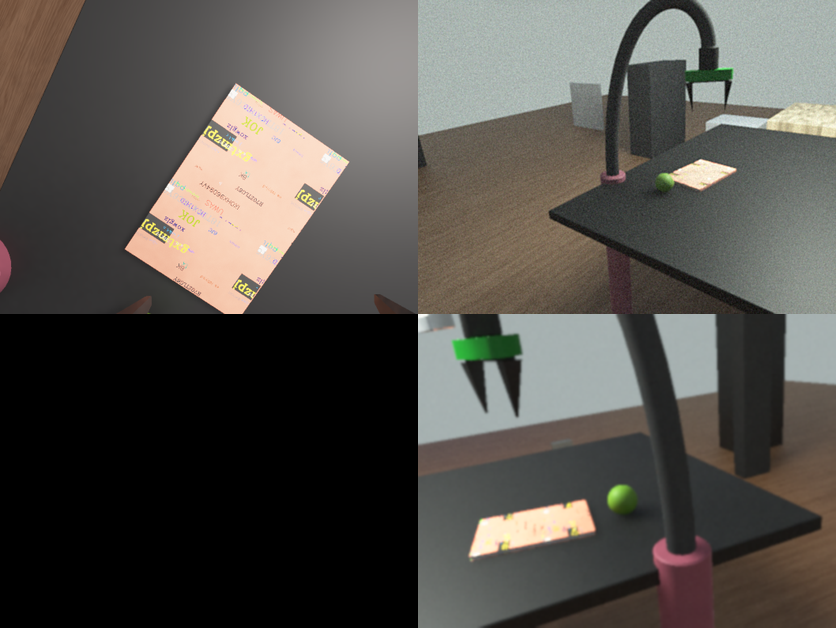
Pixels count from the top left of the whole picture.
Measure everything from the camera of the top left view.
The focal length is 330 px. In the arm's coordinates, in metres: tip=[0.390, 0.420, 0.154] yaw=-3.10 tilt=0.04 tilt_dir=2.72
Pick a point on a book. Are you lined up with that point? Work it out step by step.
Book: at (236, 203)
Where the gripper would land: (253, 199)
Error right in the image: about -0.019 m
Error up in the image: about -0.004 m
Image right, in the arm's axes = (cos(yaw), sin(yaw)) = (cos(-3.10), sin(-3.10)) = (-0.999, -0.042)
Image up, in the arm's axes = (-sin(yaw), cos(yaw)) = (0.042, -0.999)
Move = error right * image right + error up * image up = -0.019 * (-0.999, -0.042) + (-0.004) * (0.042, -0.999) = (0.019, 0.005) m
New position = tip + move = (0.390, 0.420) + (0.019, 0.005) = (0.409, 0.425) m
Distance to move = sqrt(0.019^2 + 0.005^2) = 0.01965 m
Lined up (within 0.02 m)? 0.01965 < 0.02, so yes
